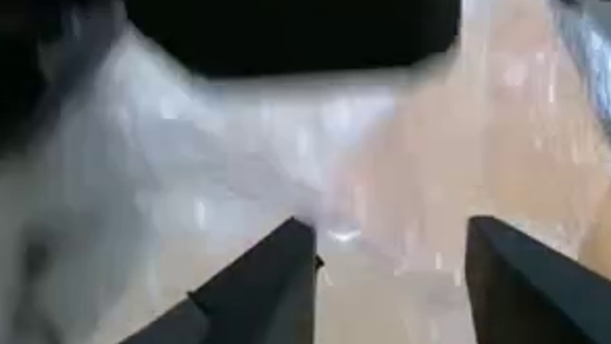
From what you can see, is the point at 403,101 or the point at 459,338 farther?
the point at 403,101

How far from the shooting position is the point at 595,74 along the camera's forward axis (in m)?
0.34

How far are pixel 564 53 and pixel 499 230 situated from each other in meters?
0.28

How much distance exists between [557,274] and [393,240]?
187 millimetres

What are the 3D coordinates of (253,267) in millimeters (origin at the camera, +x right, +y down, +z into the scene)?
(-6, 12, 85)

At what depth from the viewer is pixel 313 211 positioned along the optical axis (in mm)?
269

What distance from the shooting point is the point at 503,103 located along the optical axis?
0.32m

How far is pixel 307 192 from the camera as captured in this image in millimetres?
273

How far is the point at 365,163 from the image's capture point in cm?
28.6

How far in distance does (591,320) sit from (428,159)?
22.7 centimetres

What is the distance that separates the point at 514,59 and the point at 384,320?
0.16 metres

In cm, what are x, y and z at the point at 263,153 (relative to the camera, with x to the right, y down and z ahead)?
(-1.7, -0.8, 28.2)

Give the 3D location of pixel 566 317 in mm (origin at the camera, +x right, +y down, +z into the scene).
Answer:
(26, 15, 68)

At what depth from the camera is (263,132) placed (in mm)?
287

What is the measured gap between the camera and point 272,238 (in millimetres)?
94

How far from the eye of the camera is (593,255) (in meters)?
0.28

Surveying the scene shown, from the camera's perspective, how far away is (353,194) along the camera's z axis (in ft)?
0.91

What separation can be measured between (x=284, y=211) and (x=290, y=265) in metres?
0.18

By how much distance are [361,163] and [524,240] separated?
193 millimetres
